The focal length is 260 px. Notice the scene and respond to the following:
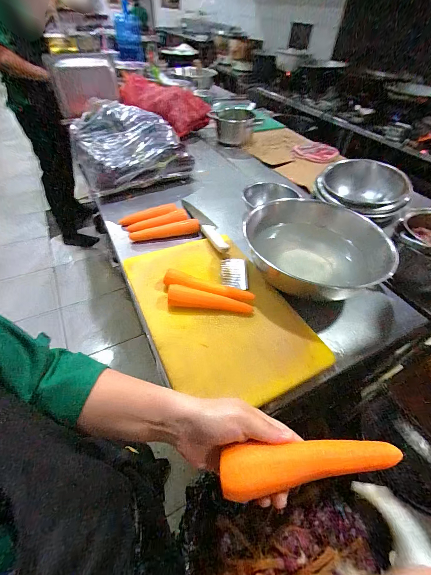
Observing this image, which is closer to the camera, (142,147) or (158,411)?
(158,411)

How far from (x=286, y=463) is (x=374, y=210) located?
2.209 feet

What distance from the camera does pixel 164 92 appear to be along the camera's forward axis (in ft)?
4.455

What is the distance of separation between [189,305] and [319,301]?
0.284 meters

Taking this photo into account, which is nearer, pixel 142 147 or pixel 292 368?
pixel 292 368

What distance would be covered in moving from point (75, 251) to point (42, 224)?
57.1 cm

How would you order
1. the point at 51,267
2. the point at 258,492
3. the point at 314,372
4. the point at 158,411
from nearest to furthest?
1. the point at 258,492
2. the point at 158,411
3. the point at 314,372
4. the point at 51,267

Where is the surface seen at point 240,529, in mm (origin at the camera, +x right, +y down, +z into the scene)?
(57, 564, 606)

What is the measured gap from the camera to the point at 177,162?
0.969 m

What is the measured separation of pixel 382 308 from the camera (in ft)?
2.093

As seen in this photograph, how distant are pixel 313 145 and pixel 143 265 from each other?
49.74 inches

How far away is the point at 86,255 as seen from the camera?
6.381 feet

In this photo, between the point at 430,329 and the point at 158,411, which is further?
the point at 430,329

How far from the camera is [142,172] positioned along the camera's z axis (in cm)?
91.1

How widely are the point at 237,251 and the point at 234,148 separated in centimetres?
89.0

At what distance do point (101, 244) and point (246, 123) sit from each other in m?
1.250

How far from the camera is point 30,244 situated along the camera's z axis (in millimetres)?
2176

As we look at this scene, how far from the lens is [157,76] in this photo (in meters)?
1.670

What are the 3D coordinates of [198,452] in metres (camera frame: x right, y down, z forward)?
(-0.017, 0.165, 0.260)

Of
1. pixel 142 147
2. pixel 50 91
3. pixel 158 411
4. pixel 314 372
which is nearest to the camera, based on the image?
pixel 158 411

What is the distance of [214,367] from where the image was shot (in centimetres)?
48.3

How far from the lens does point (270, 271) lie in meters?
0.620

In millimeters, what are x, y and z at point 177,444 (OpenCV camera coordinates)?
(-39, 159, 264)
